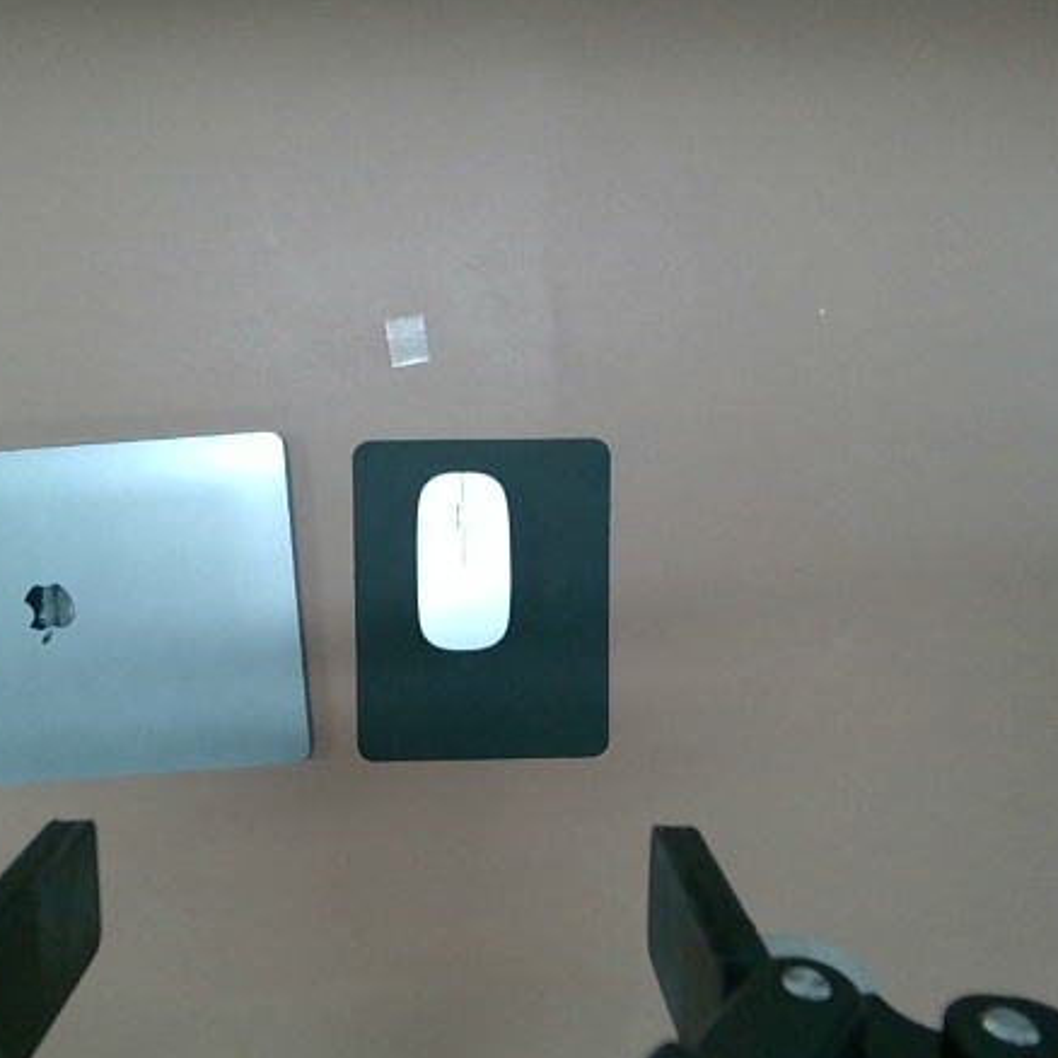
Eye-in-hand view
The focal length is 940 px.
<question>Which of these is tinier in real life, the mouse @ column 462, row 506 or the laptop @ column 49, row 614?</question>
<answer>mouse</answer>
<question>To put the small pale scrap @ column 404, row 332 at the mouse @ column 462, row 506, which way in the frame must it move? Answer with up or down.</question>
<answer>down</answer>
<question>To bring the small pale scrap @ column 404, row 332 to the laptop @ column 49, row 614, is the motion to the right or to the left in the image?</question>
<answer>left</answer>
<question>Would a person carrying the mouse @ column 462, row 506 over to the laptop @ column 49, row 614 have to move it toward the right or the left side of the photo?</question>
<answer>left</answer>
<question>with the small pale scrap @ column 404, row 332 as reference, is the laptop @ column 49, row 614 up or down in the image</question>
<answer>down</answer>
